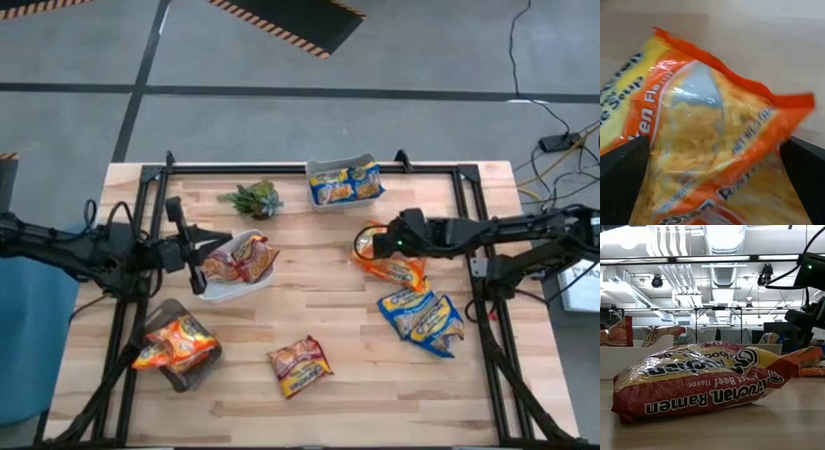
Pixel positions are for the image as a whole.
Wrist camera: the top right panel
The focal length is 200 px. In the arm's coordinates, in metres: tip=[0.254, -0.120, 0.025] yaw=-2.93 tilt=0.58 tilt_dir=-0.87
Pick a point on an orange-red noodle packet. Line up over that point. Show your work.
Orange-red noodle packet: pixel (688, 119)
Where the gripper would land: (721, 148)
Gap right in the image ≈ -0.012 m
Gap up in the image ≈ 0.014 m
Image right, in the arm's axes = (cos(yaw), sin(yaw)) = (cos(-2.93), sin(-2.93)) = (-0.978, -0.210)
Image up, in the arm's axes = (-sin(yaw), cos(yaw)) = (0.210, -0.978)
Move = gap right × image right + gap up × image up = -0.012 × (-0.978, -0.210) + 0.014 × (0.210, -0.978) = (0.015, -0.011) m
Target = tip + move = (0.254, -0.120) + (0.015, -0.011) = (0.269, -0.131) m
Distance to move = √(0.015² + (-0.011)²) = 0.019 m
Lined up before moving (within 0.02 m)? 0.019 < 0.02, so yes
